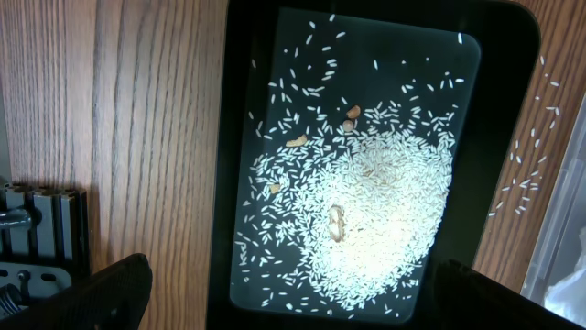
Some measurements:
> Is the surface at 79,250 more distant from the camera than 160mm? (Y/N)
Y
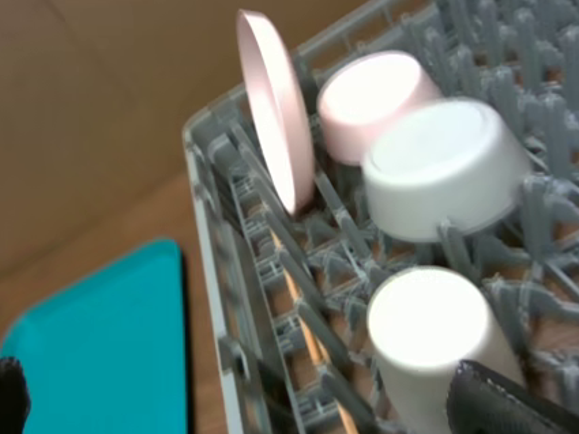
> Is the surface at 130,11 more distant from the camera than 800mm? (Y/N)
N
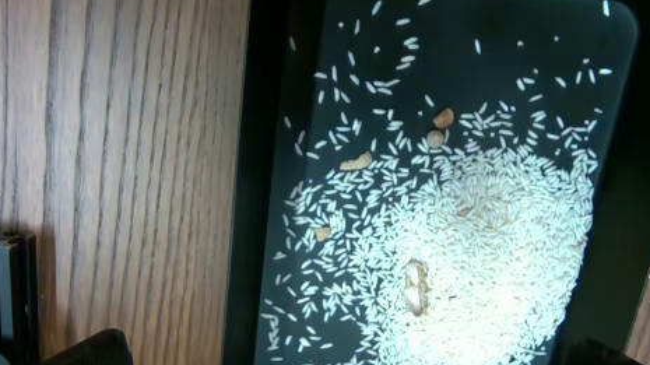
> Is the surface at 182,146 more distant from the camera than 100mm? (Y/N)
Y
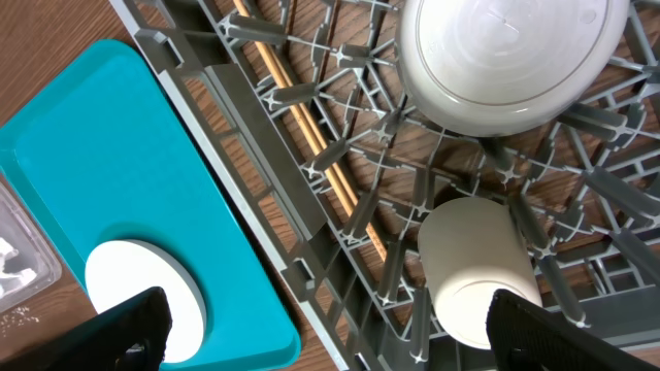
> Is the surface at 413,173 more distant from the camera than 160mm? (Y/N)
Y
